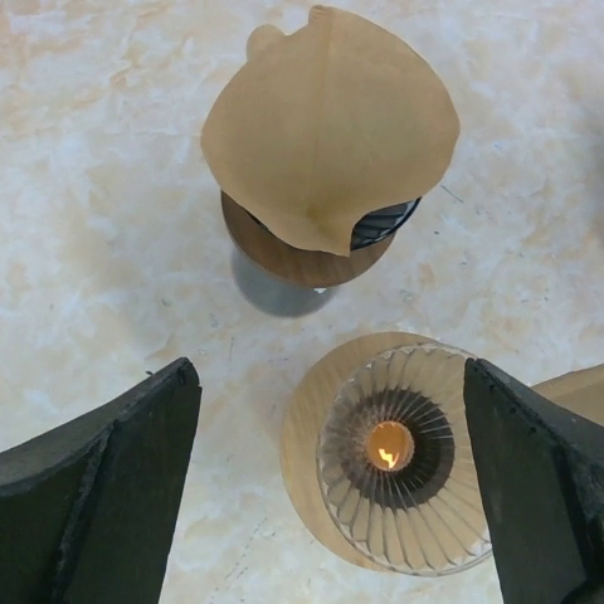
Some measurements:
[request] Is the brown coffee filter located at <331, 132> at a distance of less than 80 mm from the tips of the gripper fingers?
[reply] no
